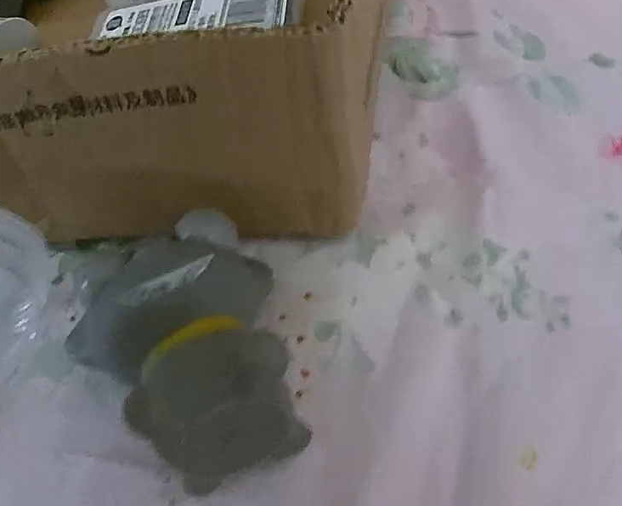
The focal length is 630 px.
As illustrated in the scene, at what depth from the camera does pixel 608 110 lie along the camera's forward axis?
224 millimetres

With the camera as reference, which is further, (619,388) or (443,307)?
(443,307)

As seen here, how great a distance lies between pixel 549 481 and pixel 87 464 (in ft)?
0.410

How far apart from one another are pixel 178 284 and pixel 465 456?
0.273 feet

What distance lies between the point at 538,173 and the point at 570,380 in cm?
7.8

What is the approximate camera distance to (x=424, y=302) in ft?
0.588

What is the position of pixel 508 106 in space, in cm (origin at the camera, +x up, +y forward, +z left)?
(5.7, 22.6, -7.2)

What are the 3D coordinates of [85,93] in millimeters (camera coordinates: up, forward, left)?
(42, 150, 57)

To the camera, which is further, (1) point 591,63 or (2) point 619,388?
(1) point 591,63

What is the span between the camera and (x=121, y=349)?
15.0cm

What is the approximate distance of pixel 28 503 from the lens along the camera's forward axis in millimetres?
157

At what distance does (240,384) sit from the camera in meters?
0.143

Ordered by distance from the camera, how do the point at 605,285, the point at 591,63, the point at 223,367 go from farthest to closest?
the point at 591,63
the point at 605,285
the point at 223,367

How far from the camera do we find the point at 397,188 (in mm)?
205

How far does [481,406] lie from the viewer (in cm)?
15.9

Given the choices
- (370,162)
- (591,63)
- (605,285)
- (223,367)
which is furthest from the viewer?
(591,63)

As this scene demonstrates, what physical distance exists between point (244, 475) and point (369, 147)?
10.9 centimetres

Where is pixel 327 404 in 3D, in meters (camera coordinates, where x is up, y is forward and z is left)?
(-0.040, 0.164, -0.004)

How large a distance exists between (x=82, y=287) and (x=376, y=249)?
95mm

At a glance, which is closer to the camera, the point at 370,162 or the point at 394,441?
the point at 394,441

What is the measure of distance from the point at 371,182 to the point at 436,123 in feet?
0.122

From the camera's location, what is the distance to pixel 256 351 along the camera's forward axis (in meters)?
0.147

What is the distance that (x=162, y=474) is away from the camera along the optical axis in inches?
6.21
